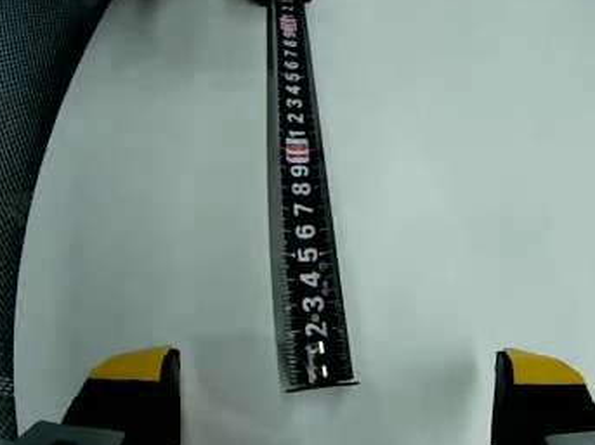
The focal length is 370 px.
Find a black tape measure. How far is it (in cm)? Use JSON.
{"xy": [316, 359], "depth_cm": 12.1}
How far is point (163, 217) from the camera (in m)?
0.159
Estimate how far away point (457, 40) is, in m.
0.230
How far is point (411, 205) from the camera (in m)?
0.168
